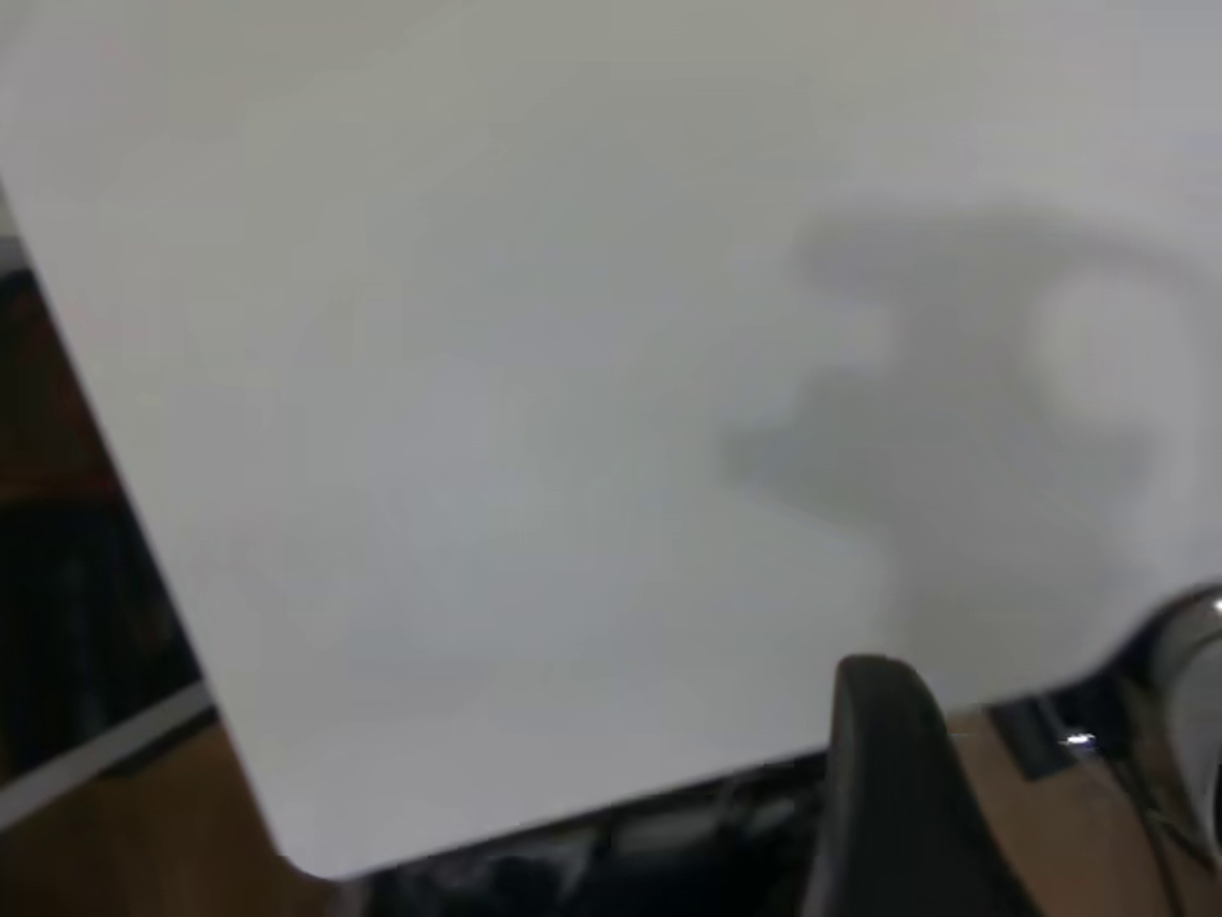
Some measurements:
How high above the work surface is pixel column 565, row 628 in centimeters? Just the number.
0.0
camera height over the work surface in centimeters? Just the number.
47.5
